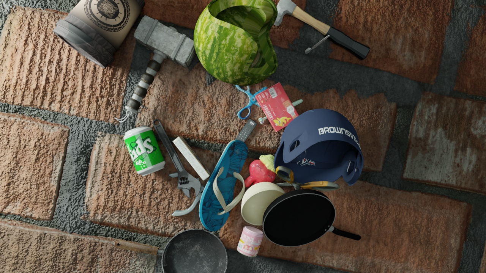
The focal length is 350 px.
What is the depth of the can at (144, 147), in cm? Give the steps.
Edges: (135, 127), (153, 172)
True size ~ 14.5 cm
Size in pixels = sqrt((153 - 135)**2 + (172 - 127)**2) = 48 px
Distance from the camera = focal length * true size / size in pixels = 350 * 14.5 / 48 = 105.7 cm
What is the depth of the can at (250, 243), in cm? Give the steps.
Edges: (254, 227), (245, 255)
True size ~ 9.3 cm
Size in pixels = sqrt((254 - 245)**2 + (255 - 227)**2) = 29 px
Distance from the camera = focal length * true size / size in pixels = 350 * 9.3 / 29 = 112.2 cm
